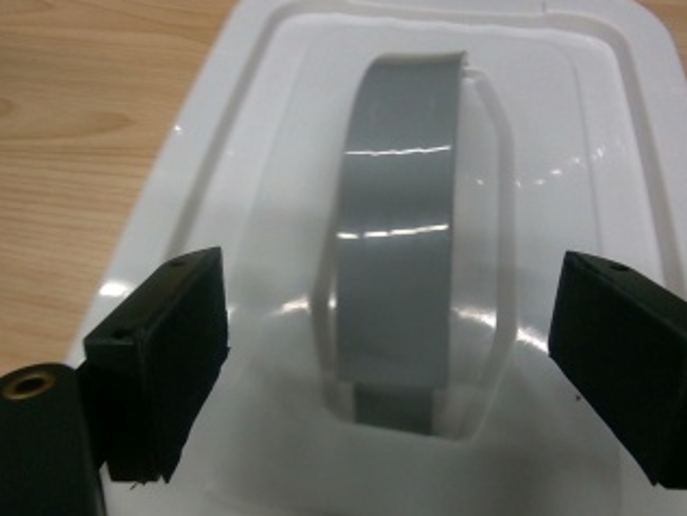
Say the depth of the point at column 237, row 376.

12.6 centimetres from the camera.

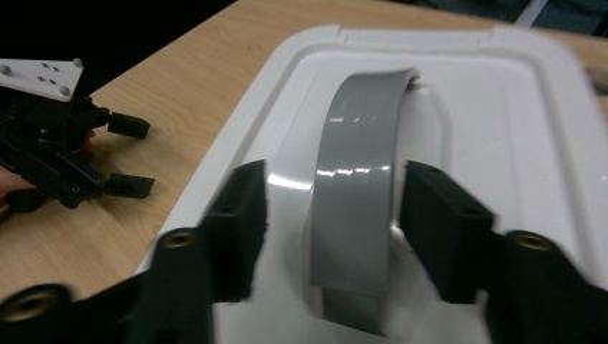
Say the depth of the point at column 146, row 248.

27.1 centimetres from the camera.

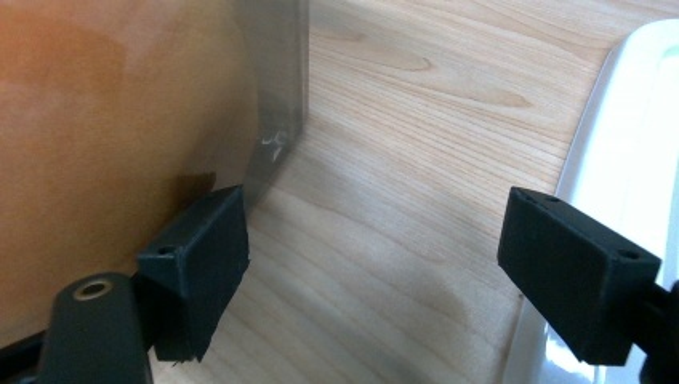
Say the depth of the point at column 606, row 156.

14.1 centimetres from the camera.

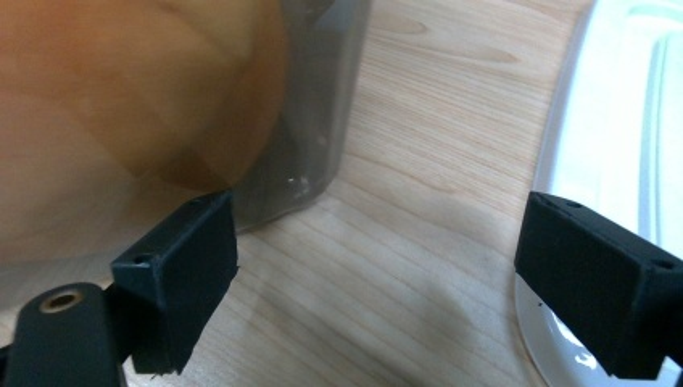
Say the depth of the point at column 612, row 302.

6.4 centimetres from the camera.

